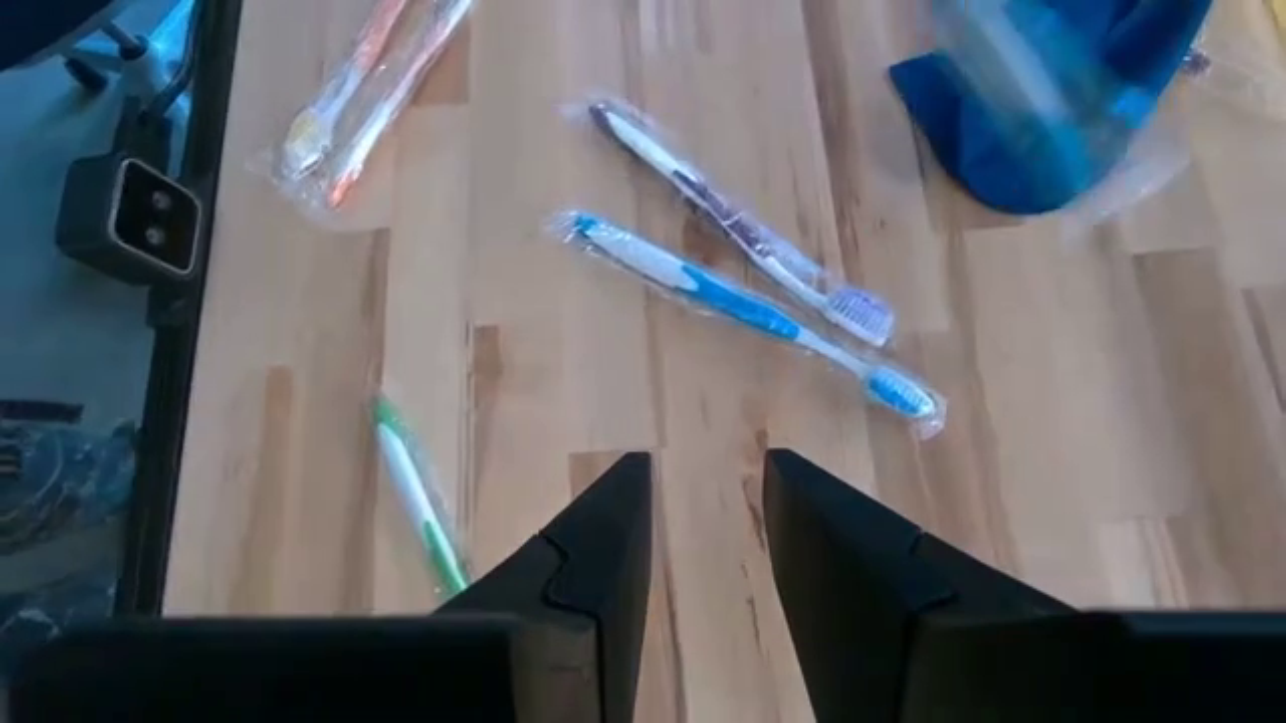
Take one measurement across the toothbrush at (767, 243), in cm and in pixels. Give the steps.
Real size ~ 18.7 cm
Opposite edges: (589, 107), (889, 337)
Apparent size = sqrt((889 - 589)**2 + (337 - 107)**2) = 378 px
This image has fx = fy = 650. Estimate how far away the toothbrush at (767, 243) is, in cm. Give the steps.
Distance from the camera = focal length * real size / apparent size = 650 * 18.7 / 378 = 32.2 cm
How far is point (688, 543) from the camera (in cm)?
27.6
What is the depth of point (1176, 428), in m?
0.28
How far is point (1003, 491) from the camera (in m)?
0.28
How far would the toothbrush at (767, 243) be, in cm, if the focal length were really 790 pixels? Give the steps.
Distance from the camera = focal length * real size / apparent size = 790 * 18.7 / 378 = 39.1 cm
